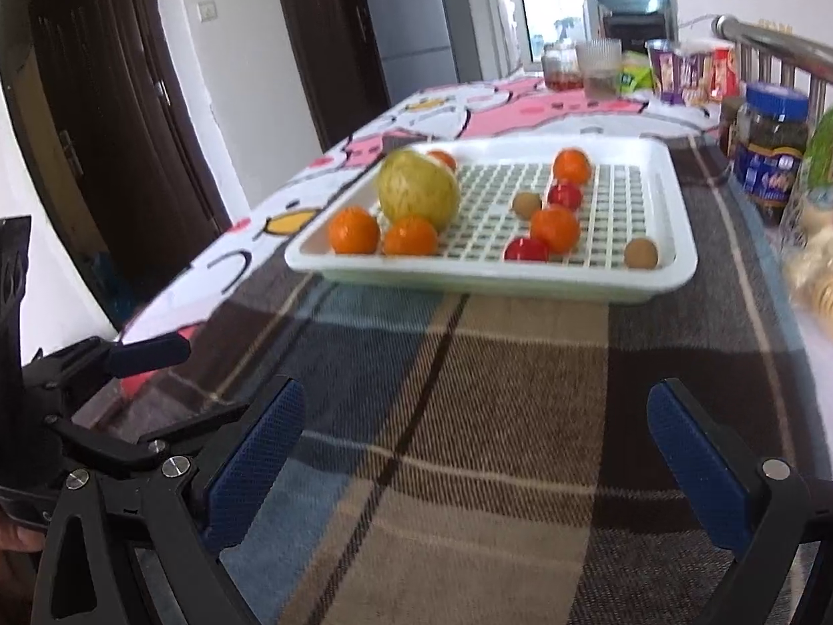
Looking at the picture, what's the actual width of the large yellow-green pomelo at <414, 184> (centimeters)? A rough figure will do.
7
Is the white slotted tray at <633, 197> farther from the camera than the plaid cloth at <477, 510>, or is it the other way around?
white slotted tray
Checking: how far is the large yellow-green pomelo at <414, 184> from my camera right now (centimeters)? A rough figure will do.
32
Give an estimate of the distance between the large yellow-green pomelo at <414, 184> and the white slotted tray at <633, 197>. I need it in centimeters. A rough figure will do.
20
